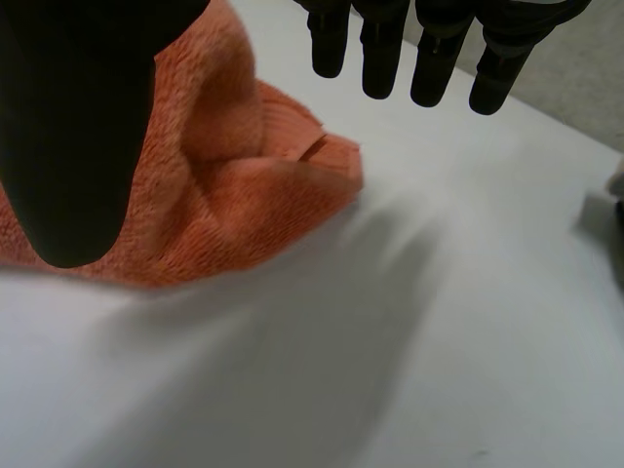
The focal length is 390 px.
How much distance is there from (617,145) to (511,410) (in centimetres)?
55.4

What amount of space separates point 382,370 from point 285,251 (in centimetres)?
7.0

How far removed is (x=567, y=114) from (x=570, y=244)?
1.244 ft

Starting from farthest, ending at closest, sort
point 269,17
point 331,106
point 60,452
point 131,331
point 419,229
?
point 269,17
point 331,106
point 419,229
point 131,331
point 60,452

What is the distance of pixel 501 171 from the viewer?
340 mm

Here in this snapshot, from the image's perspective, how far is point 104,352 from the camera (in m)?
0.128

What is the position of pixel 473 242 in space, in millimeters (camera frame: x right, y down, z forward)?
(104, 7, 243)

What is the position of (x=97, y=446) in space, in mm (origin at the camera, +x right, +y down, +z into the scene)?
(-60, 62, 109)

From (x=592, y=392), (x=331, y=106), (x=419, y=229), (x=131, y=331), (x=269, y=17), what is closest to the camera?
(x=131, y=331)

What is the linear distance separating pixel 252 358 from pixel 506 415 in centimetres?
10.8

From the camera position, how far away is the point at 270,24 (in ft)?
1.499

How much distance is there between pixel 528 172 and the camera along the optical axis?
362 millimetres

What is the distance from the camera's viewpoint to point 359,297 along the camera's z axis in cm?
18.0

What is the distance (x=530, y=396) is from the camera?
16.8 centimetres

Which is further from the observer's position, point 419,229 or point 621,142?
point 621,142

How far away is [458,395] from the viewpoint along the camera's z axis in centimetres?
15.8

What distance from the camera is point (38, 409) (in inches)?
4.36

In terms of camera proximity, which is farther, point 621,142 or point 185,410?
point 621,142

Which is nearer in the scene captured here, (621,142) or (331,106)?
(331,106)

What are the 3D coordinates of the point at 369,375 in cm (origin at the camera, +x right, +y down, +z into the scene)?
(2.4, 5.8, 15.2)

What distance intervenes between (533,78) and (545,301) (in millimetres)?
476

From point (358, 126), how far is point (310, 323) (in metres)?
0.205

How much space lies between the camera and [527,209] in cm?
30.2
